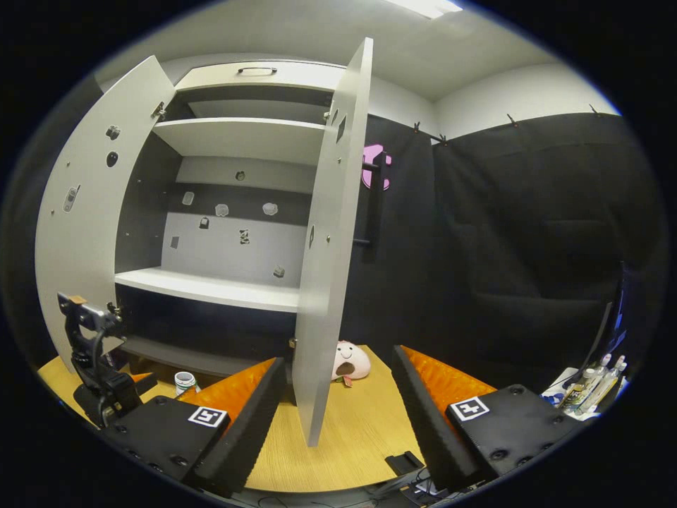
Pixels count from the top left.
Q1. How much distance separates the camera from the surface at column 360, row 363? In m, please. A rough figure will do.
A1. ~0.66 m

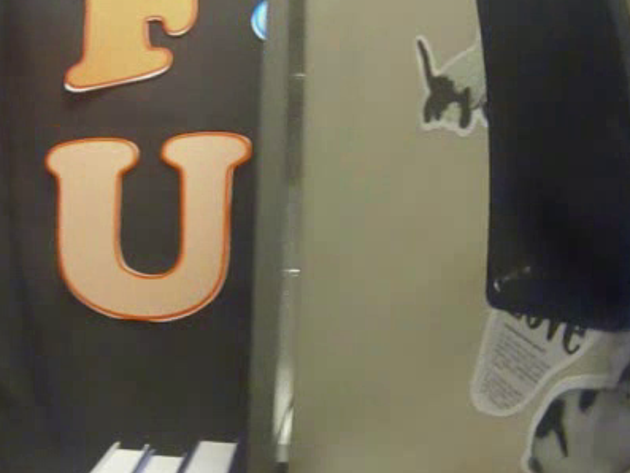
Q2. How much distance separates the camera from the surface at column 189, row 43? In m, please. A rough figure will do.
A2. ~0.77 m

